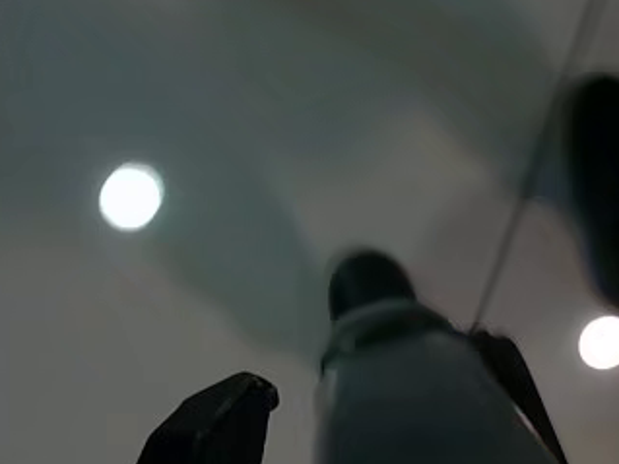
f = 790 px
The real-world distance between the spot at (x=579, y=288) and the spot at (x=513, y=298) is approximately five centimetres.
The real-world distance between the spot at (x=524, y=16) and the spot at (x=185, y=410) is approximately fifty-four centimetres.
The real-world distance between the spot at (x=585, y=298) and the spot at (x=152, y=449) is approximately fifty-seven centimetres.
Along the camera's viewing axis, the spot at (x=585, y=298) is sixty-one centimetres out.
Out of the spot at (x=152, y=449) and the spot at (x=427, y=193), closest to the camera is the spot at (x=152, y=449).
The spot at (x=185, y=410) appears at a camera distance of ten centimetres.
The scene depth at the spot at (x=513, y=298) is sixty-one centimetres.
As far as I can tell, the spot at (x=579, y=288) is sixty-one centimetres from the camera.
